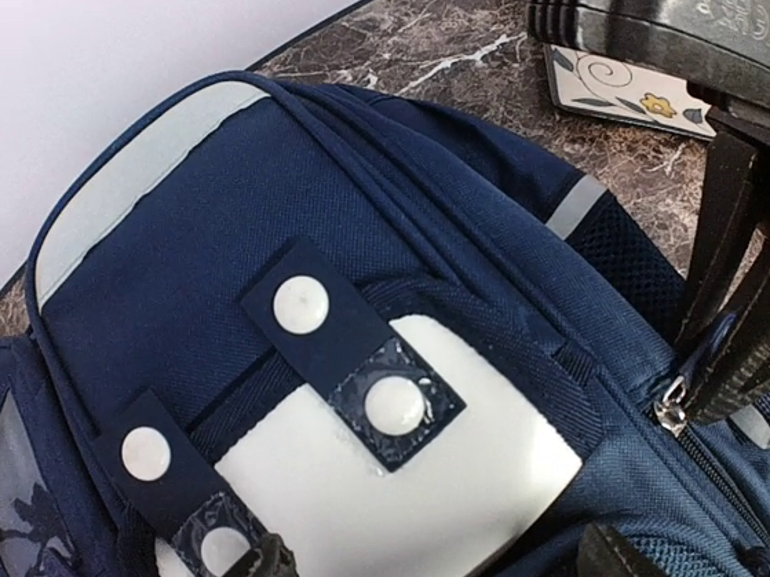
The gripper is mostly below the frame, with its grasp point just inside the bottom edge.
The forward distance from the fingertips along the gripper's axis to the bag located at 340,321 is 41 mm.
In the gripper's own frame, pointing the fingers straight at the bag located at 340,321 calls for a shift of 24 mm to the left and 37 mm up.
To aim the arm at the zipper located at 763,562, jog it 94 mm to the right and 20 mm down.
